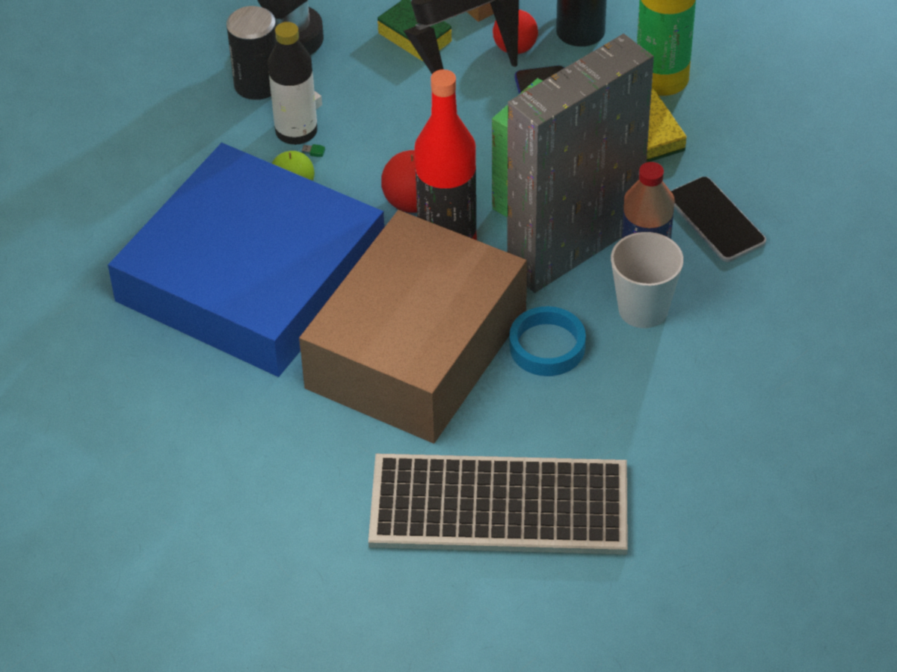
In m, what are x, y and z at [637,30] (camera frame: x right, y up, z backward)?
(0.269, 0.436, -3.186)

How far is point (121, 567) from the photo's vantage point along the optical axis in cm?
260.1

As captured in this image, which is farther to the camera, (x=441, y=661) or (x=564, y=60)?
(x=564, y=60)

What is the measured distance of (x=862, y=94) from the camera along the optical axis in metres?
3.093

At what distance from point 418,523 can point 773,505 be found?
1.376 ft

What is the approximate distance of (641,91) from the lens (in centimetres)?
274.2

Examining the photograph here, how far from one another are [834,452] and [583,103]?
517 mm

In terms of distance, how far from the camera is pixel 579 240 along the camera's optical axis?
9.381 ft

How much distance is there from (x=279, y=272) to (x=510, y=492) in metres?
0.421

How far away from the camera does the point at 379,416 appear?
2.728 meters

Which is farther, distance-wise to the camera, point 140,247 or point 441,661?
point 140,247

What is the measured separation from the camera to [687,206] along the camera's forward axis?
2.949 metres

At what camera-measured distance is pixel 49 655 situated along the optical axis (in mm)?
2526

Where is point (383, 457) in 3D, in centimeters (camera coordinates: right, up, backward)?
(-7.7, -14.6, -268.1)

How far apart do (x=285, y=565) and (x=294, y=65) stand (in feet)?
2.342

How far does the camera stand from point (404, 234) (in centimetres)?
280.1
